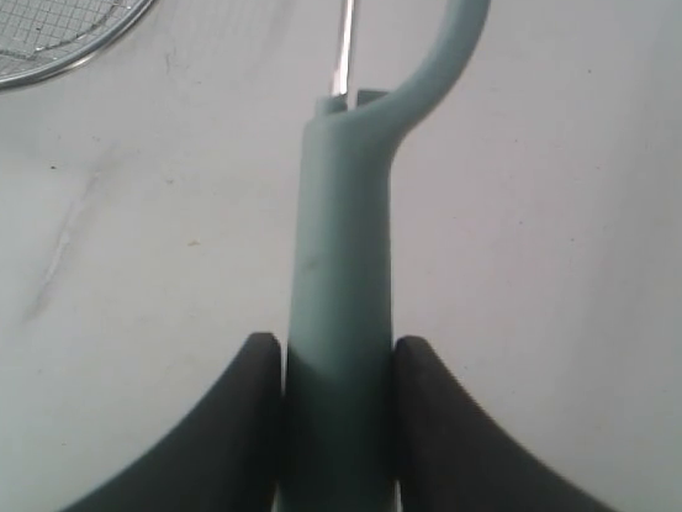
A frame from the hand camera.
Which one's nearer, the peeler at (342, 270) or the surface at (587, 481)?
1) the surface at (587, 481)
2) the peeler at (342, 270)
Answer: 2)
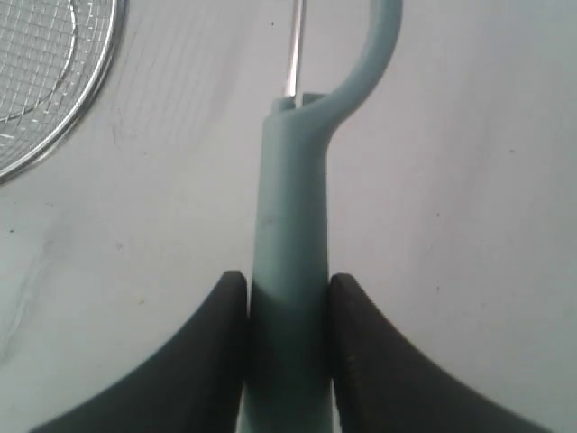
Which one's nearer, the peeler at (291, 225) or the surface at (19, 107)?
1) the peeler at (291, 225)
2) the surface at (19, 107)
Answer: 1)
